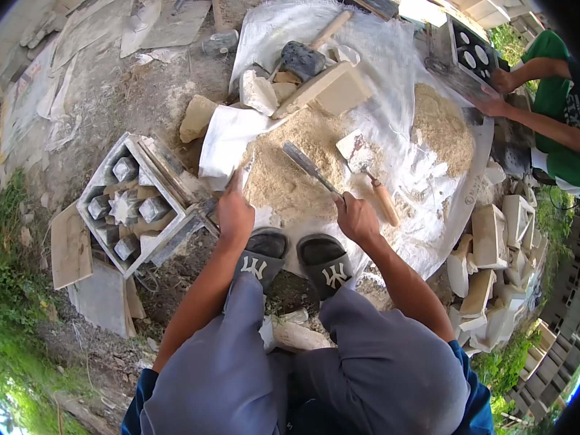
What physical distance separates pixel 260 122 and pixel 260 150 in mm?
74

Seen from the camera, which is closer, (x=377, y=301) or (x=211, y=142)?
(x=211, y=142)

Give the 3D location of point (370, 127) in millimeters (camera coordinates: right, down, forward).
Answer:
(209, -233, 517)

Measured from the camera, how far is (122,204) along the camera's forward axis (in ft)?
1.184

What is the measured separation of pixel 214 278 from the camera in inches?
14.24

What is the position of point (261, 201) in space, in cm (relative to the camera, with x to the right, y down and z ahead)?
(-6.6, -3.7, 52.2)

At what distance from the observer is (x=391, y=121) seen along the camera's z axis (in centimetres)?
49.4

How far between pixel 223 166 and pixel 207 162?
4.2 centimetres

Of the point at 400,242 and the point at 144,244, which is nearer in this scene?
the point at 144,244

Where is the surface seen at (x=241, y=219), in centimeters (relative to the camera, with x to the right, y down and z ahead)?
(-9.3, 0.3, 42.6)

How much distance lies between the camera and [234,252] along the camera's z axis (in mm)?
411

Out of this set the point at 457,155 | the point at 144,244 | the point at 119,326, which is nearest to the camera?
the point at 144,244

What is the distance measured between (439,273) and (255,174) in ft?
2.249

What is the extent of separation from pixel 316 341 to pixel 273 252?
28.0cm

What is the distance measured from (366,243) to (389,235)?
17.2 cm

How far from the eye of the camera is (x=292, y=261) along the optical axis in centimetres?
54.4

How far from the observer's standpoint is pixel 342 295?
1.315 feet

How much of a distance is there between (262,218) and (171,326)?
0.319 m

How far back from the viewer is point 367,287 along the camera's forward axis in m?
0.590

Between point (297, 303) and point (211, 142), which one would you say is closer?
point (211, 142)

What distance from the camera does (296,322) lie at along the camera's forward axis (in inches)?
22.42

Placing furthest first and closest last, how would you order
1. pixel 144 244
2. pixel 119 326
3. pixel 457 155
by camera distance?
pixel 457 155, pixel 119 326, pixel 144 244

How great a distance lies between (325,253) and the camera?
1.717 feet
